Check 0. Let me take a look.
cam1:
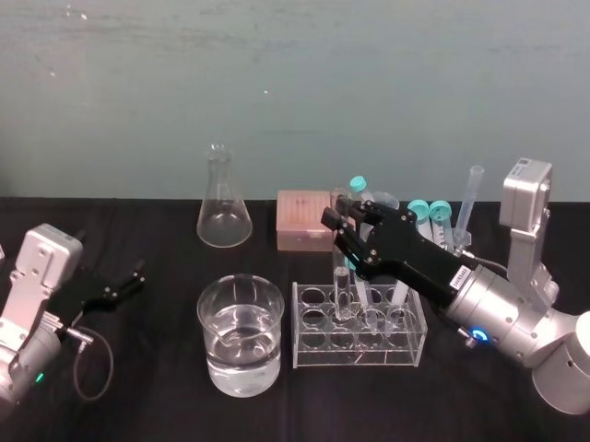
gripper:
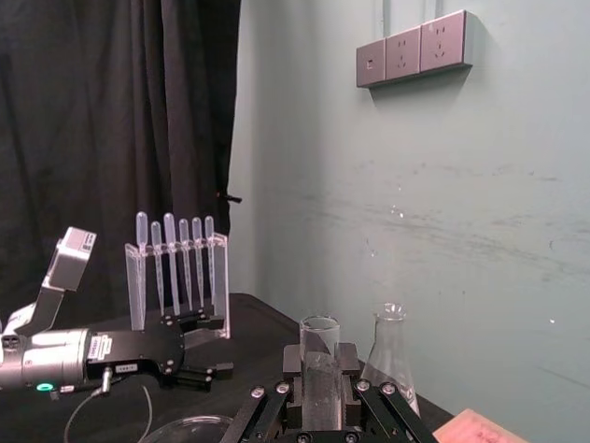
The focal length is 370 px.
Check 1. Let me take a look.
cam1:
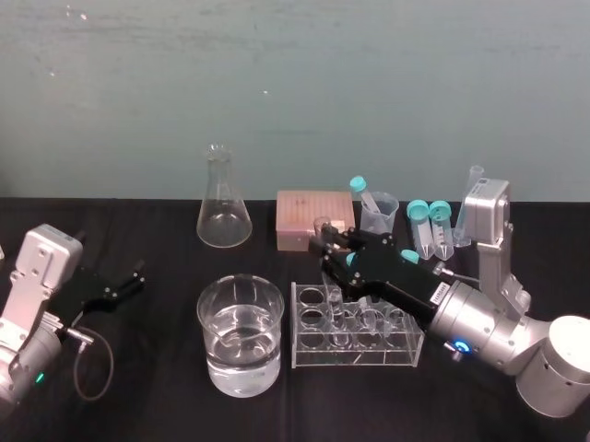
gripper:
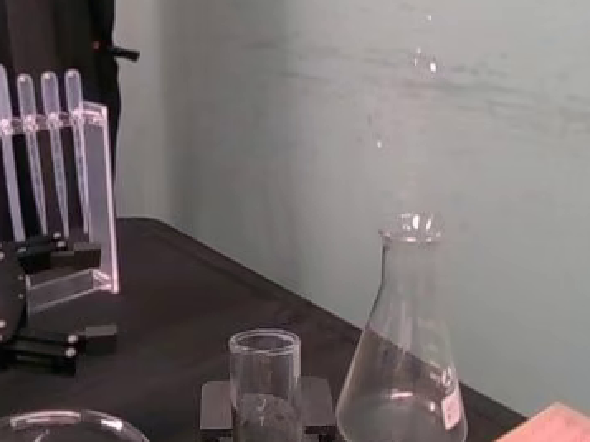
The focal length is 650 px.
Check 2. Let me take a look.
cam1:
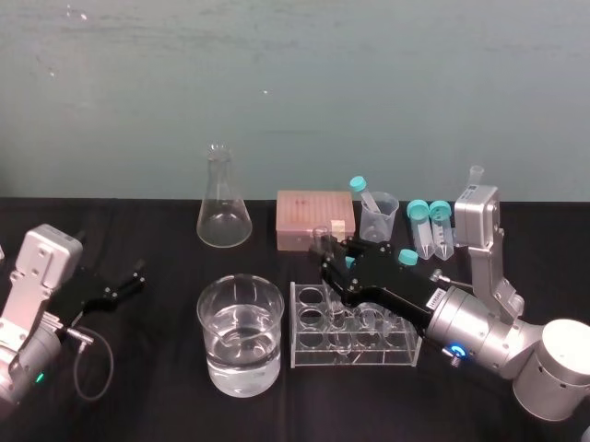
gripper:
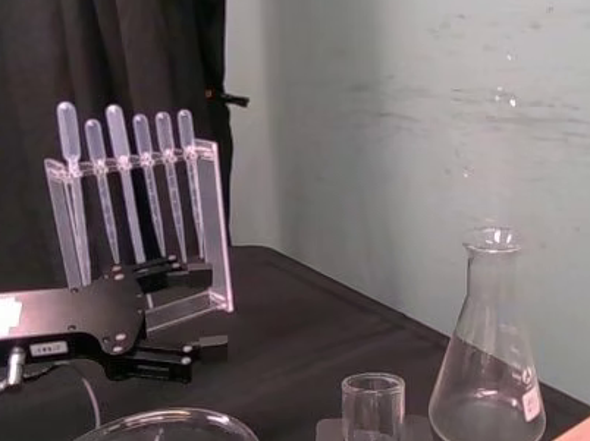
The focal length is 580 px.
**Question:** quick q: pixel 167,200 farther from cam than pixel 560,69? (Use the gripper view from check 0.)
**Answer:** yes

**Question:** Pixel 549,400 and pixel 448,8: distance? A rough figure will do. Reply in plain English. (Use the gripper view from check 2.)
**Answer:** About 60 cm.

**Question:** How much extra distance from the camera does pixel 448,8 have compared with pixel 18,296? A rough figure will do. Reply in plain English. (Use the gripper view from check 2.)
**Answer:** My estimate is 44 cm.

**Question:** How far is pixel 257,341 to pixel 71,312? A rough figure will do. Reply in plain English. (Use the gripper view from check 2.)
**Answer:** The distance is about 24 cm.

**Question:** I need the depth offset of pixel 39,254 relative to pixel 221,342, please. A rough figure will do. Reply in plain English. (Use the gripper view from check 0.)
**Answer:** 44 cm behind.

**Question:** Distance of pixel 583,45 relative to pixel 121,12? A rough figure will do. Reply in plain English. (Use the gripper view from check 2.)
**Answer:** Close to 65 cm.

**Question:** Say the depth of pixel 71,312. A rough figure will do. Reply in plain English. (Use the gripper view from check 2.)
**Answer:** Depth: 39 cm.

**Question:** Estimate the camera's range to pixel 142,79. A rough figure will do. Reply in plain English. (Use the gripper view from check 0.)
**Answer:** It's 102 cm away.

